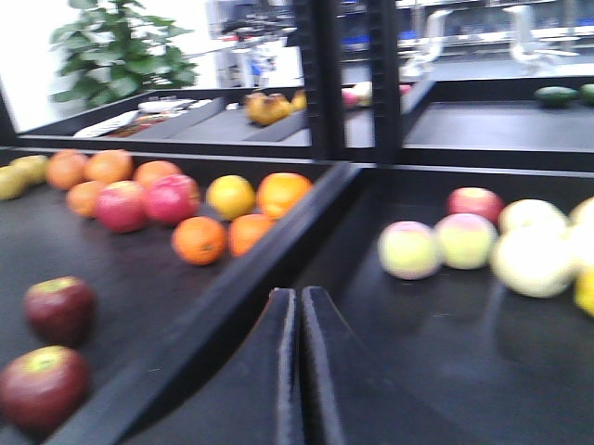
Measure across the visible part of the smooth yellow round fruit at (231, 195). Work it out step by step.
Physical size ≈ 8.0 cm
Edge pixels: (216, 211), (247, 180)
Apparent size = √((247 − 216)² + (211 − 180)²) = 44 px
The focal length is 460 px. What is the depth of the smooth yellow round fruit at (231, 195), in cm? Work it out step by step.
Distance from the camera = focal length × physical size ÷ apparent size = 460 × 8.0 ÷ 44 = 83.6 cm
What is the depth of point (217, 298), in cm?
50.8
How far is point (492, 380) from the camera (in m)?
0.456
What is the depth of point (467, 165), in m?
0.883
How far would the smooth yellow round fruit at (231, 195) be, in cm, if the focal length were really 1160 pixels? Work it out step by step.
Distance from the camera = focal length × physical size ÷ apparent size = 1160 × 8.0 ÷ 44 = 210.9 cm
